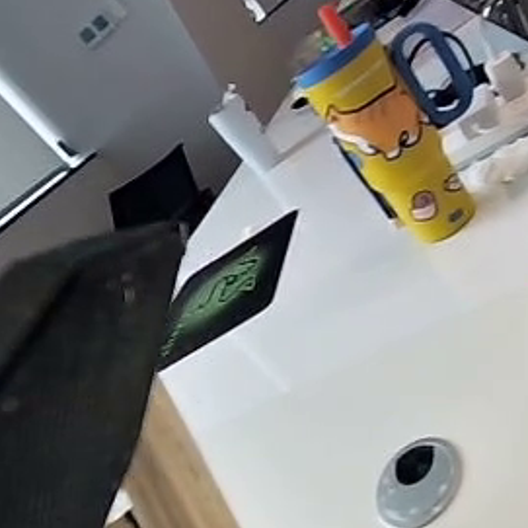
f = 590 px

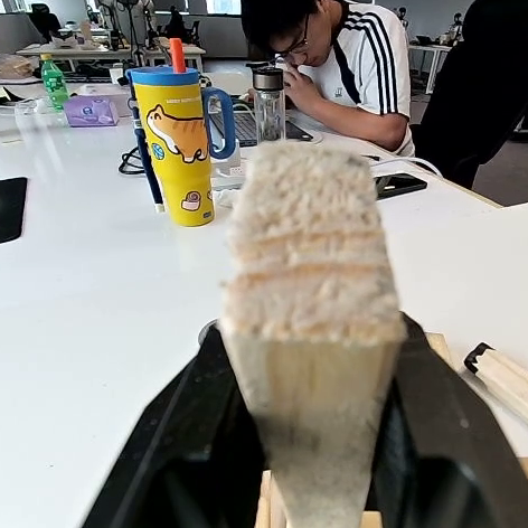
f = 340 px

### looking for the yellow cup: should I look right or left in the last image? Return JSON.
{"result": "left"}

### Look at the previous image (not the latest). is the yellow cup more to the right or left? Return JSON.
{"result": "right"}

